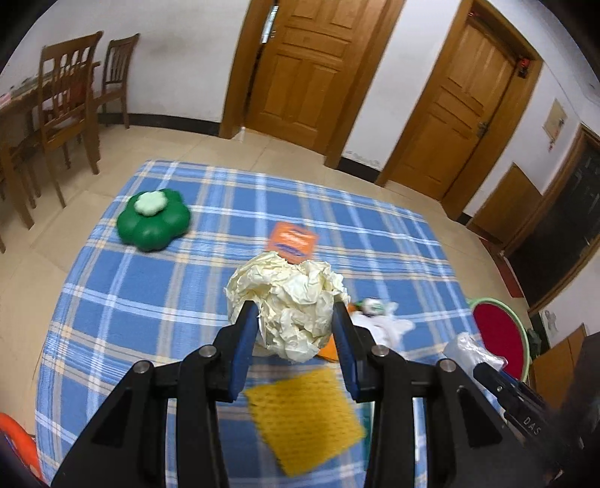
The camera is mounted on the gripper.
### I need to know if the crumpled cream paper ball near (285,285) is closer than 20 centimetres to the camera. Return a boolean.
True

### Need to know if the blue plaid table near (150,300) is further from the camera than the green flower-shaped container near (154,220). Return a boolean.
False

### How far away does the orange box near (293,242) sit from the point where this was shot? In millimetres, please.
224

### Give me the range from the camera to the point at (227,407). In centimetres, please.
14.6

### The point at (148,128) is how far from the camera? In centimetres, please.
152.9

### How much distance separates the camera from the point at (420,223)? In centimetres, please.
42.7

